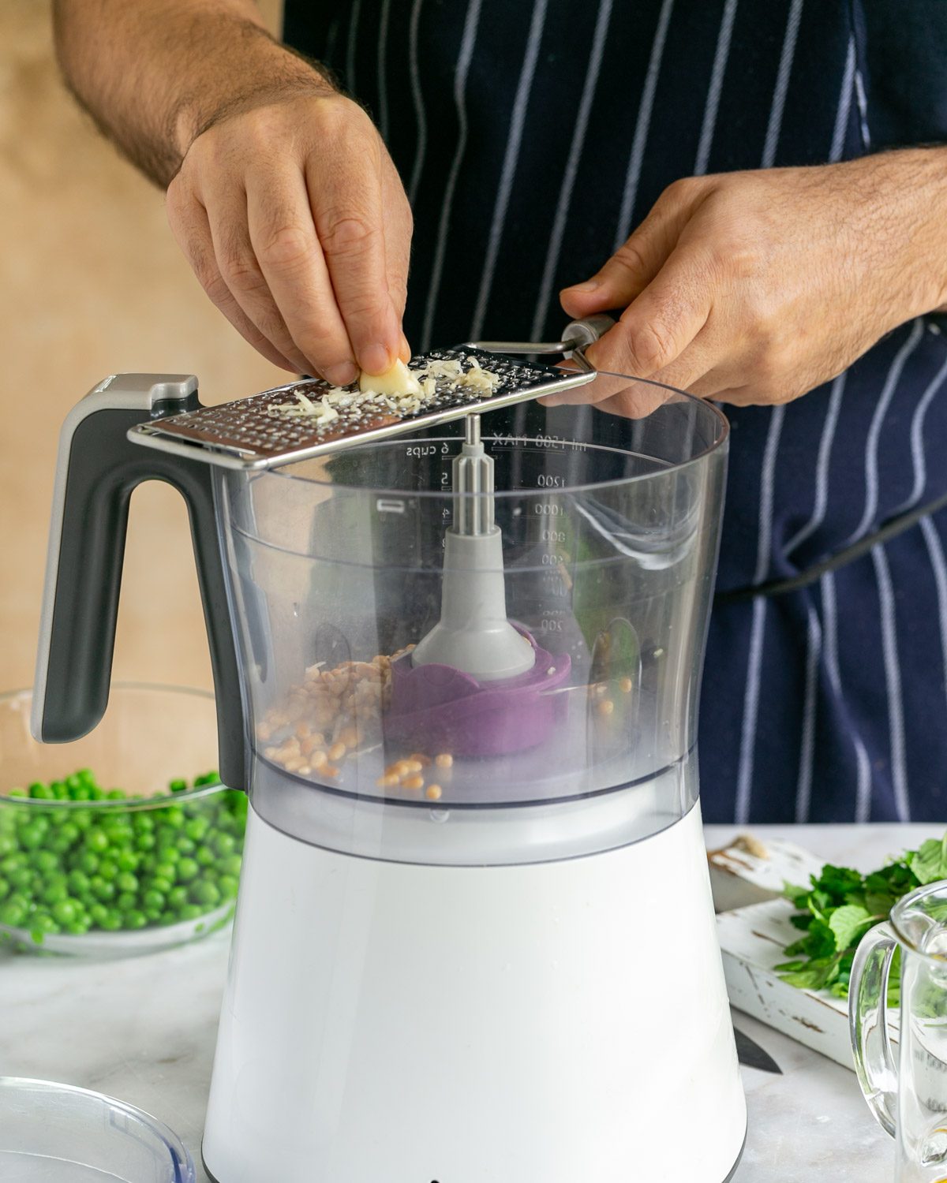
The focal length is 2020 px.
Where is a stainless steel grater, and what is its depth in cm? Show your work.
Pixel: (355, 416)
Endpoints: (135, 442), (589, 371)
Apparent span = √((589 − 135)² + (442 − 371)²) = 460 px
True span ≈ 16.5 cm
Distance = focal length × true span / apparent span = 2020 × 16.5 / 460 = 72.5 cm
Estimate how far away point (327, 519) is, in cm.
74.4
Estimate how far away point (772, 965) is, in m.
0.886
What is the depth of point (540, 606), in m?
0.735
